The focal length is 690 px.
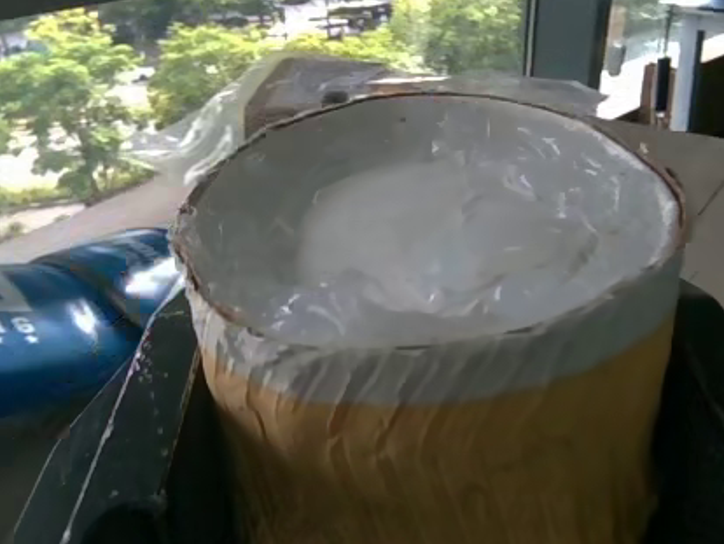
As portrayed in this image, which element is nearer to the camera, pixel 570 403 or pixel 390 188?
pixel 570 403

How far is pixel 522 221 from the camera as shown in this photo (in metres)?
0.072

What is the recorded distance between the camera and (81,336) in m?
0.297

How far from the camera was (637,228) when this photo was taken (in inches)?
2.61

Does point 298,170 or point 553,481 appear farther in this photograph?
point 298,170

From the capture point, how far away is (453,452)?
0.058 meters

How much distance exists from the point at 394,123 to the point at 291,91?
47.2 cm

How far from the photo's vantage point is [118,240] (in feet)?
1.242

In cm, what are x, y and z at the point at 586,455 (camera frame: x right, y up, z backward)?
(2.0, -1.6, -6.2)

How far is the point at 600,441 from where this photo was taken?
0.063 metres

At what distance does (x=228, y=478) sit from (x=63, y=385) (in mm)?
237

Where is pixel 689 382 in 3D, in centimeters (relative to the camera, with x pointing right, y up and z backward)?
(3.1, -1.0, -6.6)

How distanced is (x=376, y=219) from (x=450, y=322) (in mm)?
21

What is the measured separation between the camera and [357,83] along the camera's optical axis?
21.86 inches

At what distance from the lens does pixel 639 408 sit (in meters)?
0.065

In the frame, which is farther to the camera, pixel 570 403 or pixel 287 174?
pixel 287 174

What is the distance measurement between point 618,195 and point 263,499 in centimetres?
4.7

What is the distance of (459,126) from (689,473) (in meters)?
0.046

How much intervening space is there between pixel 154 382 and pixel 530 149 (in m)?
0.049

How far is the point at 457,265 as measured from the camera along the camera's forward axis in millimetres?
67

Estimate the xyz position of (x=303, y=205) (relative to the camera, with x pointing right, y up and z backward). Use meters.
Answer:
(-0.006, 0.007, -0.077)
